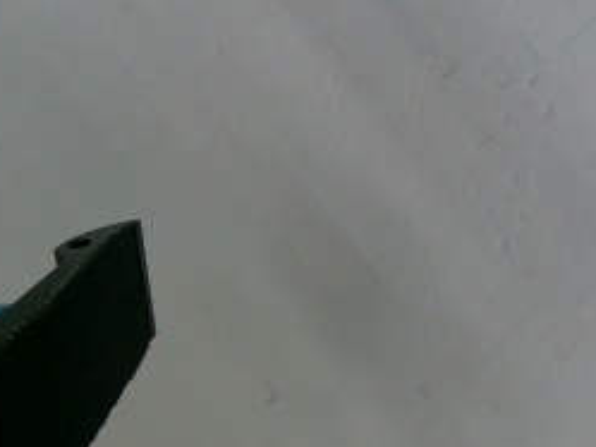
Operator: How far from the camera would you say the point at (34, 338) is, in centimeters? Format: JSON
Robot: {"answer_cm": 6.8}
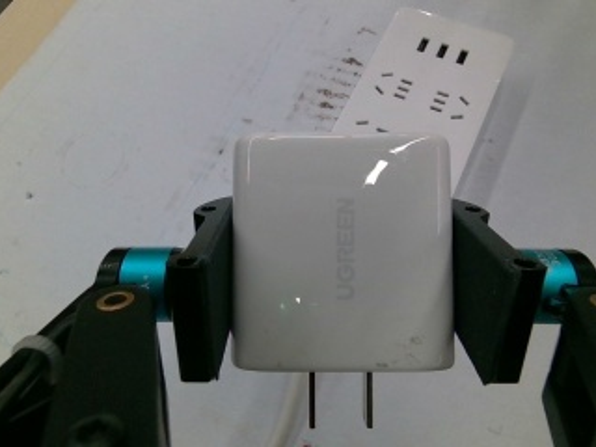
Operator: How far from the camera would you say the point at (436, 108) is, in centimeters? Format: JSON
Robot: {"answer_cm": 26.2}
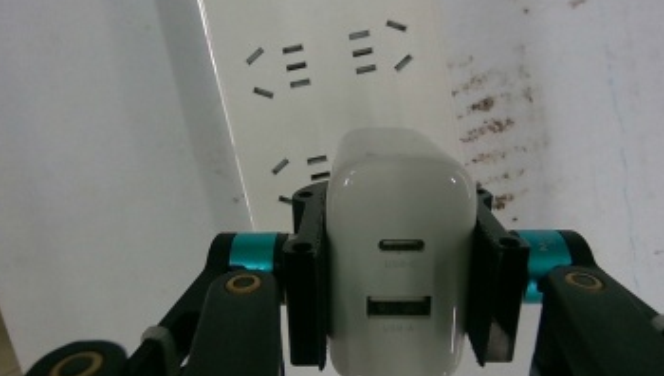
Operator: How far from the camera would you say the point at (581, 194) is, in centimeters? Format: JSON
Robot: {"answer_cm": 18.9}
